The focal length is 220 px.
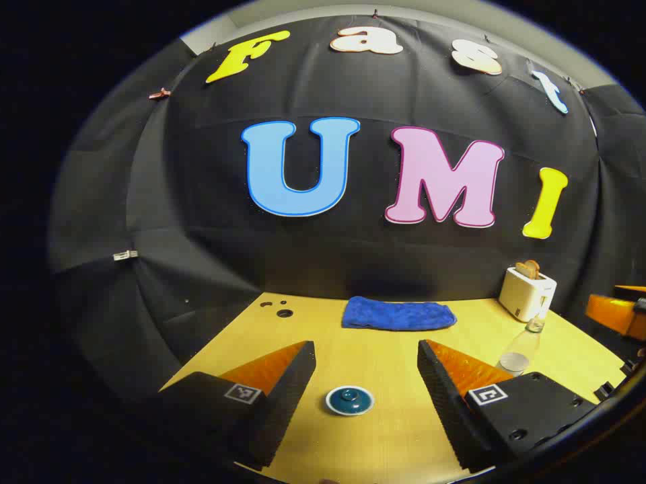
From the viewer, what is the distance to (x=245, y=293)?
0.770m

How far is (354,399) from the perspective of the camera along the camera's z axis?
258 millimetres

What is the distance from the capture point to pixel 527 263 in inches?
18.55

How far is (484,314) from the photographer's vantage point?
20.49 inches

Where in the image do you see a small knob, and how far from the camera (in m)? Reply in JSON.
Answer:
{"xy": [349, 396], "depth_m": 0.264}

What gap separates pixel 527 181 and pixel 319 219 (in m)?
0.706

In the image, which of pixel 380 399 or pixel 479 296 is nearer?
pixel 380 399

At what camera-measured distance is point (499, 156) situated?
1.413ft

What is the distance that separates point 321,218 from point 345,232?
0.273ft

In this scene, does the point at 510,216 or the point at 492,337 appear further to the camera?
the point at 510,216

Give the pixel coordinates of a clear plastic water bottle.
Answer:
[523,347]

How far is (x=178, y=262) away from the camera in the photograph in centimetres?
65.6

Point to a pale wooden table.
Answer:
(396, 429)

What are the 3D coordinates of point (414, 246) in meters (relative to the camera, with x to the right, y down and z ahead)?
(0.266, 0.014, 0.584)

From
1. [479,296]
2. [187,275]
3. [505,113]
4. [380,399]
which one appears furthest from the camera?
[187,275]

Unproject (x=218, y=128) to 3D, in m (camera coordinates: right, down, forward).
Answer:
(-0.361, -0.411, 0.541)

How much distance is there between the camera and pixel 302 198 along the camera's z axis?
0.584 metres

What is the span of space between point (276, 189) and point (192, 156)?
37.0 centimetres

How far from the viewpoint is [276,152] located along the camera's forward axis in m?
0.549

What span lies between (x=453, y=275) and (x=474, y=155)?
441mm
